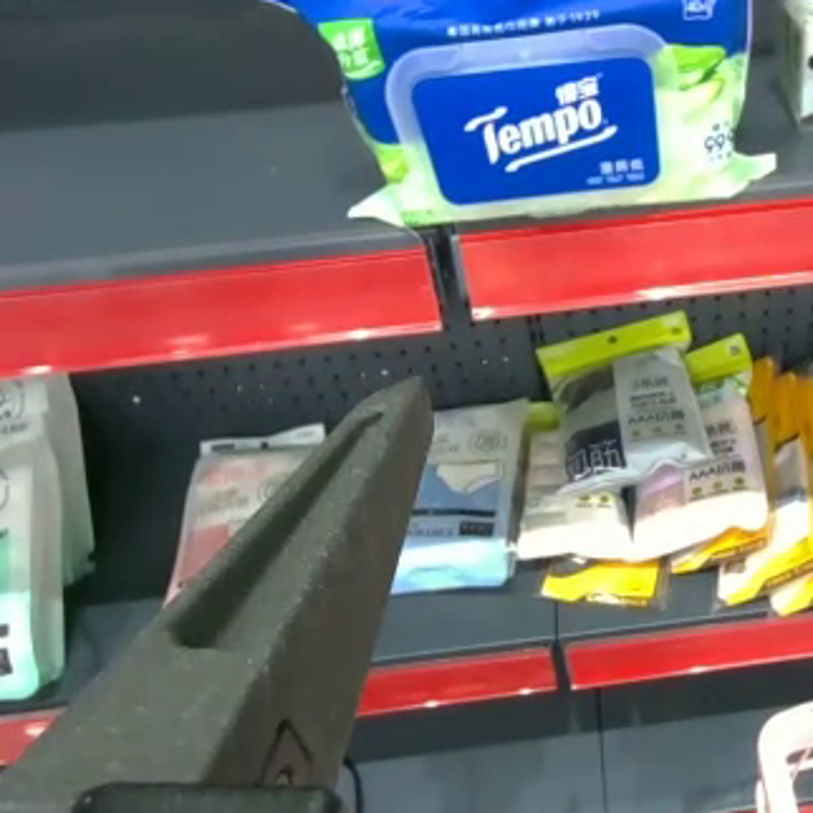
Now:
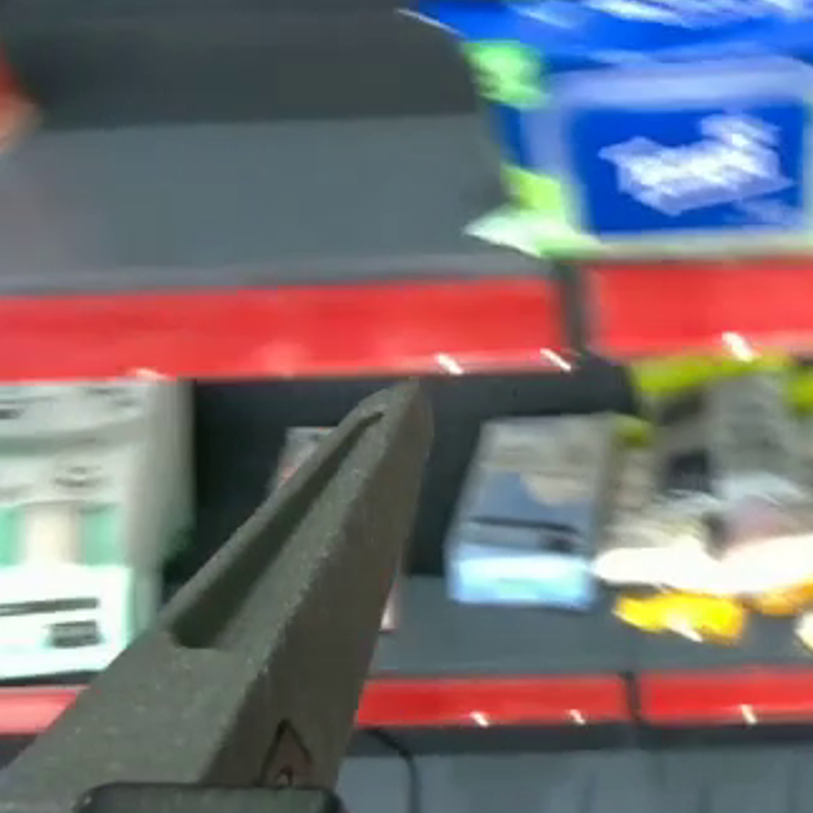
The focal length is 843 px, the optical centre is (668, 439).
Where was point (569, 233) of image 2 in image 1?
[433, 203]
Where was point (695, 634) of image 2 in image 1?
[616, 601]
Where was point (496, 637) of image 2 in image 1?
[421, 624]
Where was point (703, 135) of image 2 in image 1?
[552, 100]
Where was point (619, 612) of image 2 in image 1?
[540, 588]
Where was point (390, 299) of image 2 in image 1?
[269, 280]
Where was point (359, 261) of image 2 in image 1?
[235, 245]
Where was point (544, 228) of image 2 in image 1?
[408, 199]
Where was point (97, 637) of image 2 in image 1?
[8, 667]
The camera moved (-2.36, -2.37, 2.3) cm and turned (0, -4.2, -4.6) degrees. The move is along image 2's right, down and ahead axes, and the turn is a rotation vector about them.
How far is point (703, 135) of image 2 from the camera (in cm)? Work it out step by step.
Same point in image 1: (552, 100)
Lens distortion: small
Corrected for the turn = (552, 100) rotated by (0, 4.2, 4.6) degrees = (642, 96)
Parallax in x = 642 − 703 = -61 px
Pixels from centre = 642 − 668 = -26 px
Depth = (focal length × move right − pixels from centre × move ahead) ÷ parallax = (843 × (-2.36) − (-26) × 2.3) ÷ (-61) = (-1989.48 − (-59.8)) ÷ (-61) = -1929.68 ÷ (-61) = 31.6 cm
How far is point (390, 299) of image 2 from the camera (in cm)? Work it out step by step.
Same point in image 1: (269, 280)
Lens distortion: small
Corrected for the turn = (269, 280) rotated by (0, 4.2, 4.6) degrees = (356, 257)
Parallax in y = 257 − 299 = -42 px
Pixels from centre = 257 − 439 = -182 px
Depth = (focal length × move down − pixels from centre × move ahead) ÷ parallax = (843 × (-2.37) − (-182) × 2.3) ÷ (-42) = (-1997.91 − (-418.6)) ÷ (-42) = -1579.31 ÷ (-42) = 37.6 cm
